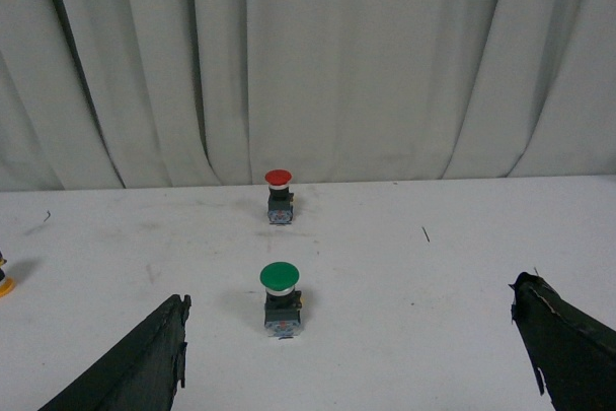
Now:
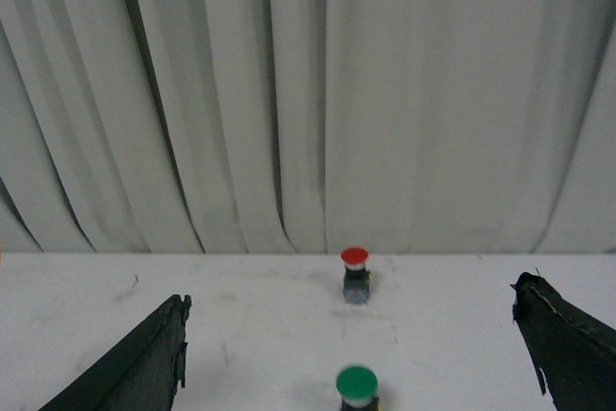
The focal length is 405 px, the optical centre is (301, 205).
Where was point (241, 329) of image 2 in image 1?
[166, 252]
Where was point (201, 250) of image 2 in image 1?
[119, 183]
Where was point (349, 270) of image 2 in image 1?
[273, 191]
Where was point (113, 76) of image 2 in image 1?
out of view
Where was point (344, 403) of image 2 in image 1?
[268, 295]
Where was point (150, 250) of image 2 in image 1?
[62, 185]
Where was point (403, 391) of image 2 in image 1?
[324, 291]
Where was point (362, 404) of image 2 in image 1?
[284, 293]
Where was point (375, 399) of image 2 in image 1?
[297, 292]
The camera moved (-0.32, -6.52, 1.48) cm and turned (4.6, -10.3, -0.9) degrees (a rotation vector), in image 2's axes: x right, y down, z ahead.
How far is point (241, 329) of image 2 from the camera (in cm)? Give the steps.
In image 1: (166, 252)
Lens distortion: small
Corrected for the turn = (166, 252) rotated by (-4.6, 10.3, 0.9) degrees = (241, 281)
Parallax in y = 281 - 329 = -48 px
Pixels from centre = 281 - 205 = 76 px
Depth = (focal length * move down - pixels from centre * move ahead) / parallax = (405 * (-6.52) - 76 * 1.48) / (-48) = (-2640.6 - 112.48) / (-48) = -2753.08 / (-48) = 57.4 cm
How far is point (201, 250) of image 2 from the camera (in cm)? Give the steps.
In image 1: (119, 183)
Lens distortion: small
Corrected for the turn = (119, 183) rotated by (-4.6, 10.3, 0.9) degrees = (201, 214)
Parallax in y = 214 - 250 = -36 px
Pixels from centre = 214 - 205 = 9 px
Depth = (focal length * move down - pixels from centre * move ahead) / parallax = (405 * (-6.52) - 9 * 1.48) / (-36) = (-2640.6 - 13.32) / (-36) = -2653.92 / (-36) = 73.7 cm
